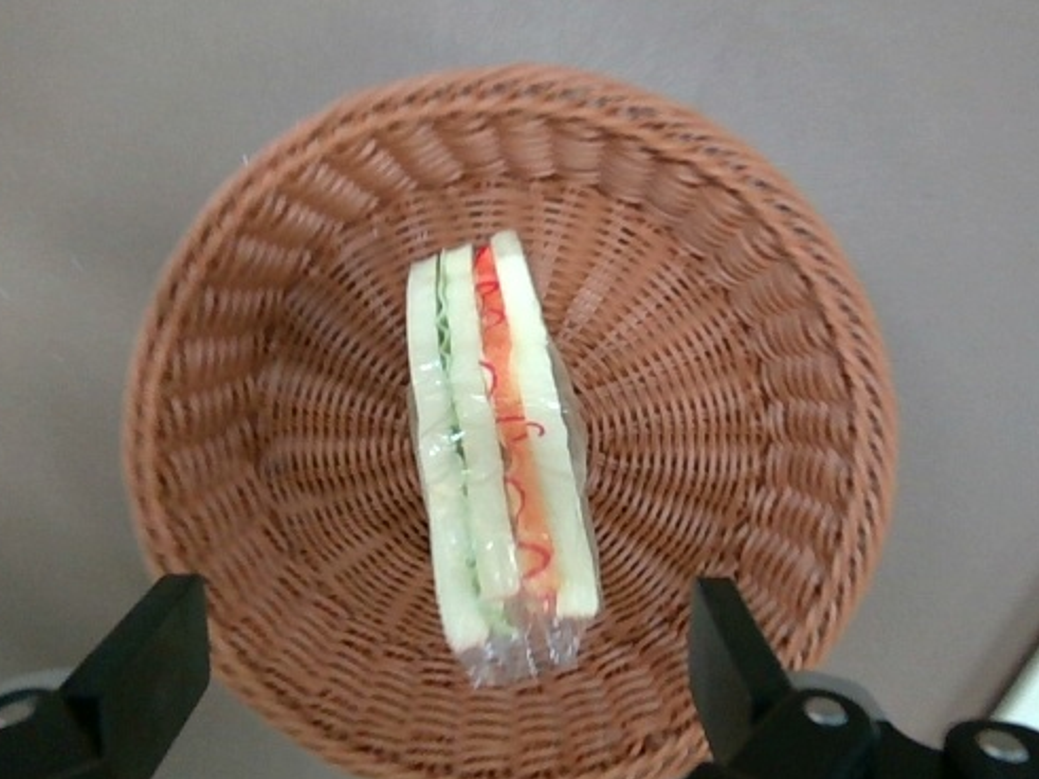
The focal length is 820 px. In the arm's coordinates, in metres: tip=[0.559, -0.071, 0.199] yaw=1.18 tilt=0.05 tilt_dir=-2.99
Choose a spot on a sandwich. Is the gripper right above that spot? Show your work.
Sandwich: pixel (498, 466)
Where the gripper would land: (482, 459)
Error right in the picture ≈ 0.005 m
Error up in the picture ≈ -0.002 m
Picture right, in the arm's axes = (cos(yaw), sin(yaw)) = (cos(1.18), sin(1.18)) = (0.381, 0.925)
Picture up, in the arm's axes = (-sin(yaw), cos(yaw)) = (-0.925, 0.381)
Move = error right · picture right + error up · picture up = 0.005 · (0.381, 0.925) + (-0.002) · (-0.925, 0.381) = (0.004, 0.004) m
Target = tip + move = (0.559, -0.071) + (0.004, 0.004) = (0.563, -0.067) m
Distance to move = √(0.004² + 0.004²) = 0.006 m
Lined up (within 0.02 m)? 0.006 < 0.02, so yes
